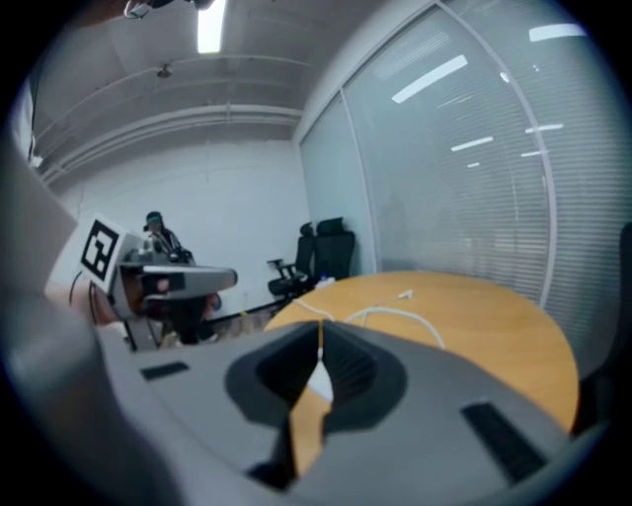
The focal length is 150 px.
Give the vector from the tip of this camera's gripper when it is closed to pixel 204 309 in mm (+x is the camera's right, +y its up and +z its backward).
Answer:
(-134, -21, -42)

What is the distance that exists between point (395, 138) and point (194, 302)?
3.785ft

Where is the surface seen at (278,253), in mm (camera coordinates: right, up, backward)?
(-589, -60, -2099)

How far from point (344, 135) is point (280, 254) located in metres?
1.66

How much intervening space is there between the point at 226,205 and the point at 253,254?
76.6 cm

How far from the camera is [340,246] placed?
53.85 inches

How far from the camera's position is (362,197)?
114.3 cm

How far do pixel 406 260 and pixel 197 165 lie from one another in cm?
263.1

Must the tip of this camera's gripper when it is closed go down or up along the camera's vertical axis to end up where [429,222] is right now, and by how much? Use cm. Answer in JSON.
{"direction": "up", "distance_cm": 20.2}

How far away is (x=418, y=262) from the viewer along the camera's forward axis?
0.83 meters

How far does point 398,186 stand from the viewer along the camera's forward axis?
840 mm

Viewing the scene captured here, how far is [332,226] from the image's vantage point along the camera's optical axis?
4.688 feet

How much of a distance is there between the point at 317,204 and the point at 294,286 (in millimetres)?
1043

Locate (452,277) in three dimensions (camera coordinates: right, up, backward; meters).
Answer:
(0.694, -0.146, -0.618)

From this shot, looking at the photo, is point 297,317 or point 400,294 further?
point 400,294

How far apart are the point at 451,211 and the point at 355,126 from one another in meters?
0.97

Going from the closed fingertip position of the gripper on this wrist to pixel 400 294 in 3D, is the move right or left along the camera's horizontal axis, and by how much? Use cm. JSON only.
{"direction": "right", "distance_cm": 35.9}

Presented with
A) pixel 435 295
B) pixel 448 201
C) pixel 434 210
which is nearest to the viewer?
pixel 435 295

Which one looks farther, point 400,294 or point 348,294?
point 348,294

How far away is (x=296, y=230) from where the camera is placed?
217.8 centimetres

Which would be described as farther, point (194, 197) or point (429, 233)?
point (194, 197)

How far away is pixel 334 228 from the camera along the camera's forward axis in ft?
4.63

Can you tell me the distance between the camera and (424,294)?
1.771 ft

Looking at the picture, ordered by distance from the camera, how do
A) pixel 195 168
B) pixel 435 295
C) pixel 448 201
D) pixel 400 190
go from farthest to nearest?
pixel 195 168 > pixel 400 190 > pixel 448 201 > pixel 435 295

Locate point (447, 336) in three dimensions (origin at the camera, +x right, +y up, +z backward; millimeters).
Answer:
(344, -234, -291)

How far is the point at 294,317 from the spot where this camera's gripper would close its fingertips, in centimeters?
48.5

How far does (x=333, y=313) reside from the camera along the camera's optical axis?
52.7 centimetres
